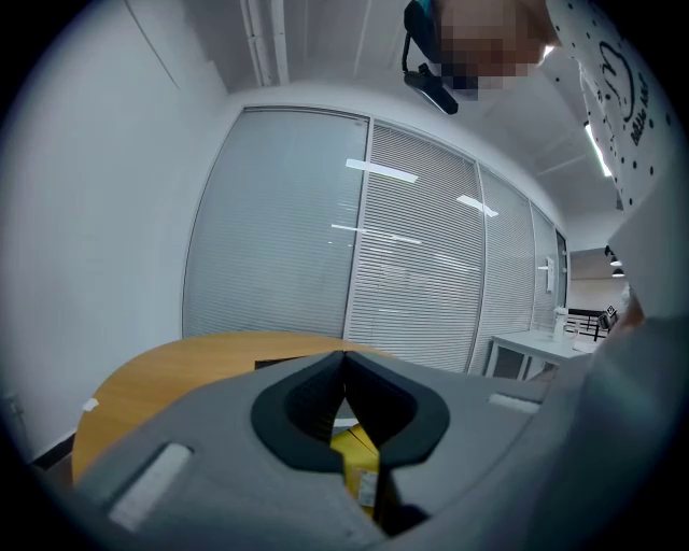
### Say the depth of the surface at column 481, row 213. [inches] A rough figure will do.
45 in.

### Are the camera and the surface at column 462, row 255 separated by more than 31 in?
Yes.

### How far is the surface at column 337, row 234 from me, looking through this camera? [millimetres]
973 mm.

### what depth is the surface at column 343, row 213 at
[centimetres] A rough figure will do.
98 cm.

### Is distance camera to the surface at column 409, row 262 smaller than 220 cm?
Yes.

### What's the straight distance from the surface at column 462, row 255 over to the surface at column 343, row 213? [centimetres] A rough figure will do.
95 cm.

